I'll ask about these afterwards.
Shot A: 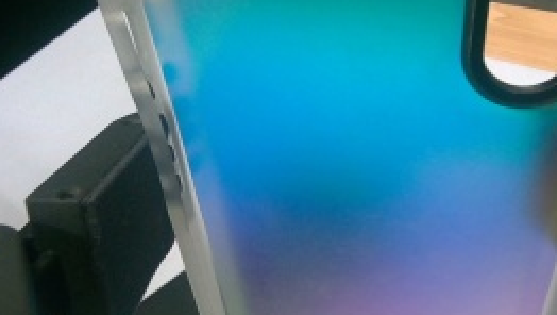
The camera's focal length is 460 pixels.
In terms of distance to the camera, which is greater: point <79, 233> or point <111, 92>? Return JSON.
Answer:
{"result": "point <111, 92>"}
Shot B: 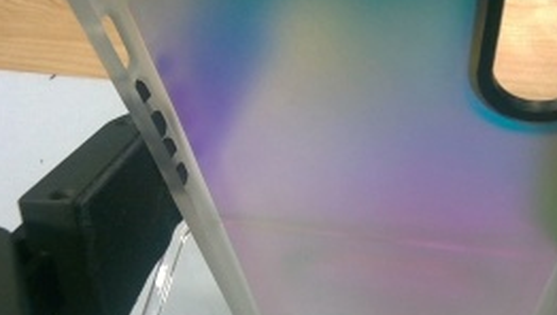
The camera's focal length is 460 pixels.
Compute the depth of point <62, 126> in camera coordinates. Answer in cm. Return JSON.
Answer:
{"result_cm": 24.5}
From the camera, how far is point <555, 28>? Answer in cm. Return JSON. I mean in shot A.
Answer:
{"result_cm": 37.8}
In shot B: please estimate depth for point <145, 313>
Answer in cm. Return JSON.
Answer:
{"result_cm": 18.3}
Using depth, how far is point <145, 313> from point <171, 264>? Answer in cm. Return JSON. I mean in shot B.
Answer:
{"result_cm": 2.0}
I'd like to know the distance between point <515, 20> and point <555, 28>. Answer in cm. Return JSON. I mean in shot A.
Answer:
{"result_cm": 3.7}
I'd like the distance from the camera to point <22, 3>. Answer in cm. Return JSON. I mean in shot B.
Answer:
{"result_cm": 35.2}
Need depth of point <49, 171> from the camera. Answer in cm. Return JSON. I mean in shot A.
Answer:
{"result_cm": 42.6}
